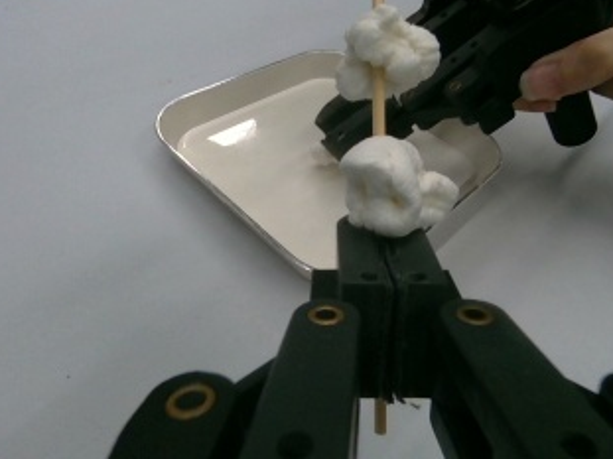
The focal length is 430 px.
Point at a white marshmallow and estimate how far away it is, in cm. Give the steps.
Location: (403, 197)
Endpoints: (356, 225), (420, 158)
Apparent size = sqrt((420 - 356)**2 + (225 - 158)**2) = 93 px
True size ~ 2.1 cm
Depth = focal length * true size / apparent size = 430 * 2.1 / 93 = 9.7 cm
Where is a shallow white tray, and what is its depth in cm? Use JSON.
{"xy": [237, 129], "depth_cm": 25.0}
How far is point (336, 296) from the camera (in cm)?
8.5
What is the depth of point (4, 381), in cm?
14.6
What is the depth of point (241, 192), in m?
0.217
